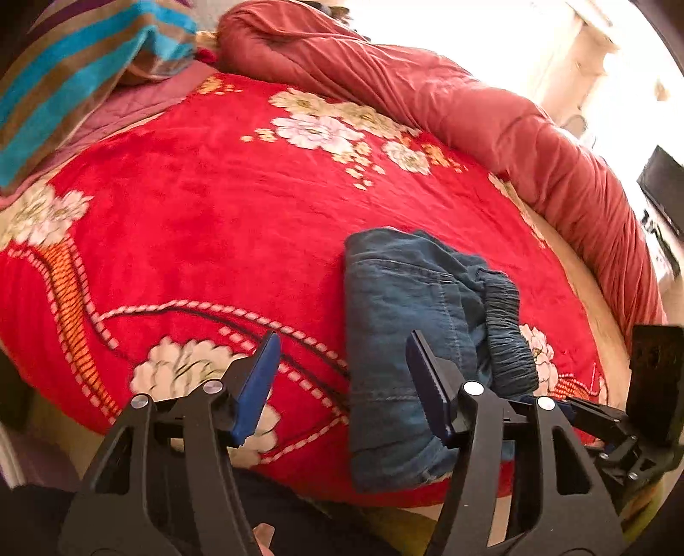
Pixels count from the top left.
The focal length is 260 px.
closest between the red plush blanket at (205,223) and the rolled dusty-red quilt at (449,103): red plush blanket
pixel (356,454) depth from viewpoint (millimetres): 125
shallower of pixel (358,459) and pixel (173,131): pixel (358,459)
depth excess of pixel (267,276) over pixel (346,468) (millimetres): 66
line length the red plush blanket at (205,223) to the rolled dusty-red quilt at (449,103) (millimetres): 652
depth diff pixel (532,281) - pixel (358,484) (millimetres): 229
real distance pixel (173,131) to pixel (532,281) (millimetres): 606
